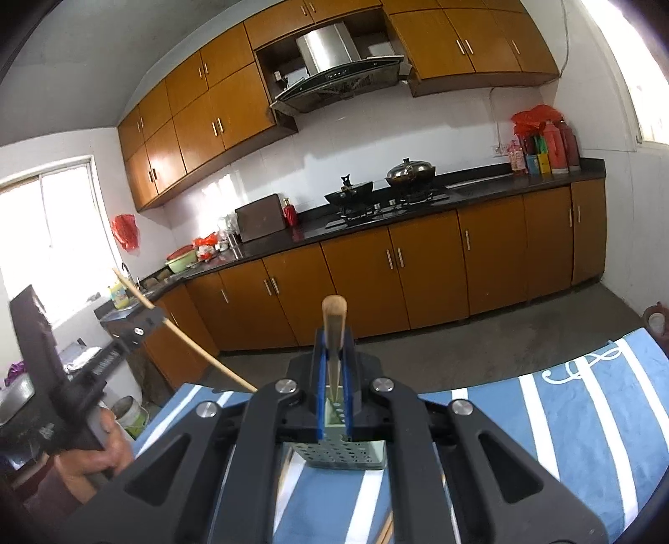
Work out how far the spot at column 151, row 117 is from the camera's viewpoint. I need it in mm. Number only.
1477

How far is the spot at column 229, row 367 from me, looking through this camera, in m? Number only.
1.805

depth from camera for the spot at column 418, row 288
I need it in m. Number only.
1.412

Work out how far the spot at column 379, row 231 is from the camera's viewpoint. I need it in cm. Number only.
132.7

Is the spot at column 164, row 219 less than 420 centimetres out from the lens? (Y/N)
Y

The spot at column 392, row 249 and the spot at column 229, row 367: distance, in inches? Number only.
58.7

